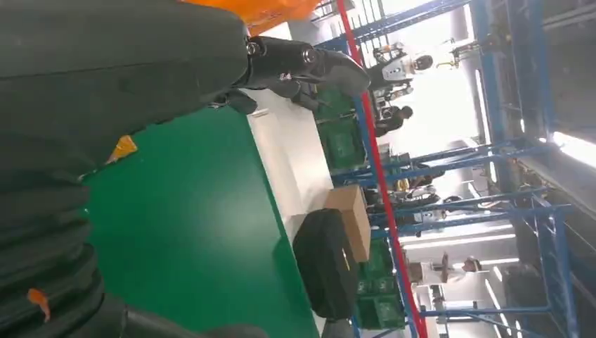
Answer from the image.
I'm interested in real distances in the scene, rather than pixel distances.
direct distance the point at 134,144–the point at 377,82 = 2943 millimeters.
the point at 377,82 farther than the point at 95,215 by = 2696 millimeters.
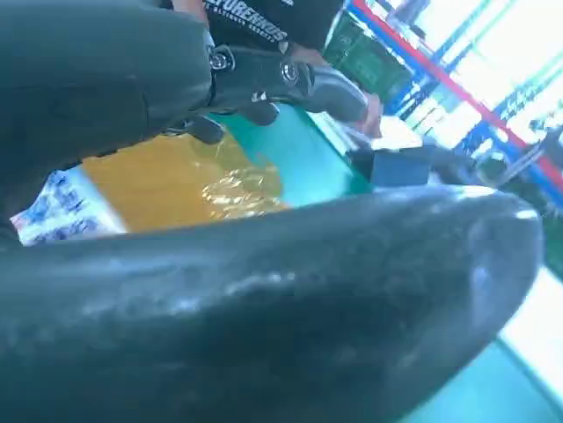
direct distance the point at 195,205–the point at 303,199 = 171 millimeters.
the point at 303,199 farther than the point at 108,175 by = 178 millimeters.
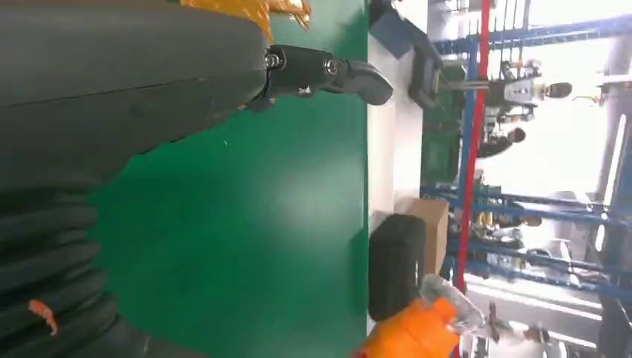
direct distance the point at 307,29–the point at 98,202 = 358 millimeters.
